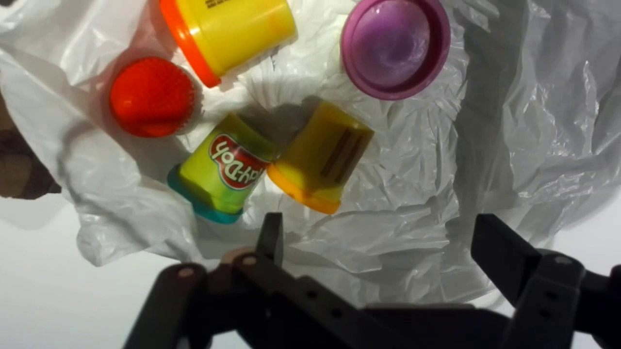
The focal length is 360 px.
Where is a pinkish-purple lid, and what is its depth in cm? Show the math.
Pixel: (395, 40)
Edges: (341, 50), (449, 50)
Span in pixels = 449 − 341 = 108 px
Physical span ≈ 5.1 cm
Depth = focal length × physical span / span in pixels = 360 × 5.1 / 108 = 17.0 cm
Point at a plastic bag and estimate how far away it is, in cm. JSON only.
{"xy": [497, 144], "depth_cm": 22.2}
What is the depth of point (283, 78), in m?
0.215
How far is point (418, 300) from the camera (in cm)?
24.8
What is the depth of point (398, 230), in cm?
27.0
